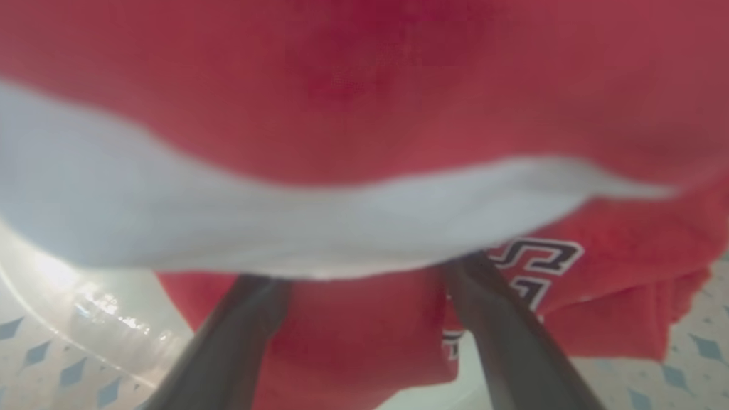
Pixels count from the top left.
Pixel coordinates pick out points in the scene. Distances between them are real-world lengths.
The estimated distance from pixel (163, 326) to pixel (695, 297) is 17.4 cm.
Measured from the camera, pixel (23, 370) is 10.9 cm away.
Comparing how far pixel (699, 307) and pixel (97, 328) are from the camera, the nearer is pixel (699, 307).
